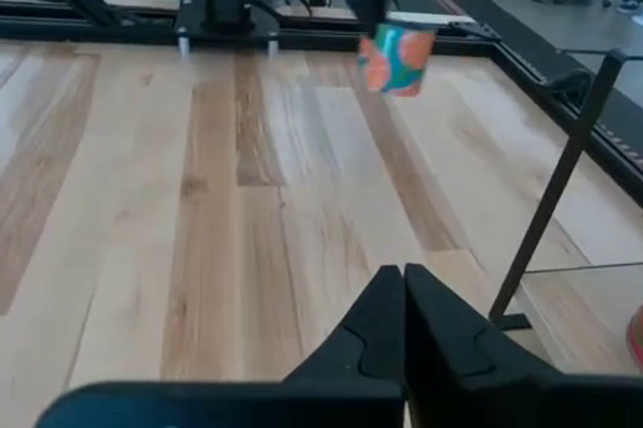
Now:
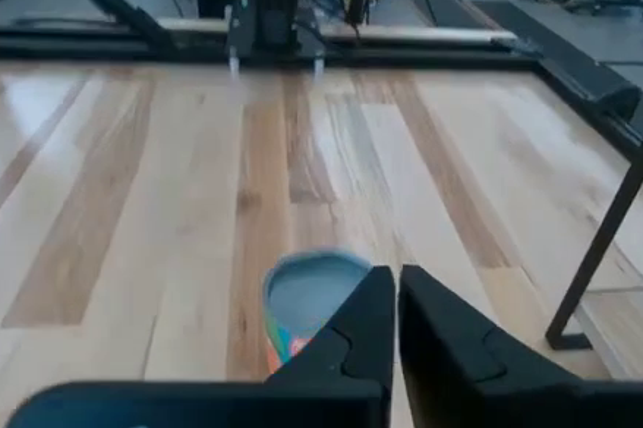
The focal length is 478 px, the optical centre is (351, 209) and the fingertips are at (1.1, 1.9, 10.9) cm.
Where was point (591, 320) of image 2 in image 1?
[530, 300]
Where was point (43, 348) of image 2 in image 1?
out of view
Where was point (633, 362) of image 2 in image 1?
[568, 341]
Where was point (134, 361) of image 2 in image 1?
[64, 352]
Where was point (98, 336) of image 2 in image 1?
[25, 327]
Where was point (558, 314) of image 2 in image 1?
[500, 294]
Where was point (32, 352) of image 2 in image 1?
out of view
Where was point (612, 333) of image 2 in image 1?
[550, 312]
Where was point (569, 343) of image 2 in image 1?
[510, 323]
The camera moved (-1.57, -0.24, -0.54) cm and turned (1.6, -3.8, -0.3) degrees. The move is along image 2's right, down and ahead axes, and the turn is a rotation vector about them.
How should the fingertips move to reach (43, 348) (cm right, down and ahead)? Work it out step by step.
Match in image 1: out of view, so can't triangulate
Depth by eye ≈ 26.8 cm
Right of the camera ≈ -17.5 cm
Down from the camera ≈ 7.9 cm
Offset = (right, down, depth) - fingertips = (-17.5, 7.9, 26.8) - (1.1, 1.9, 10.9) = (-18.6, 6.0, 15.9) cm
Would the fingertips close on that exact spot? no
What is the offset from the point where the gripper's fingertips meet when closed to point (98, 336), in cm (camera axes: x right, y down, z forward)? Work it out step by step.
Match in image 1: (25, 327)
Lens distortion: small, but the point shifts too little to triangulate reliably
Depth by eye ≈ 27.7 cm
Right of the camera = (x - centre x) * depth / focal length = (98 - 351) * 27.7 / 478 = -14.7 cm
Down from the camera = (y - centre y) * depth / focal length = (336 - 209) * 27.7 / 478 = 7.4 cm
Offset = (right, down, depth) - fingertips = (-14.7, 7.4, 27.7) - (1.1, 1.9, 10.9) = (-15.8, 5.5, 16.8) cm
Would the fingertips close on that exact spot? no
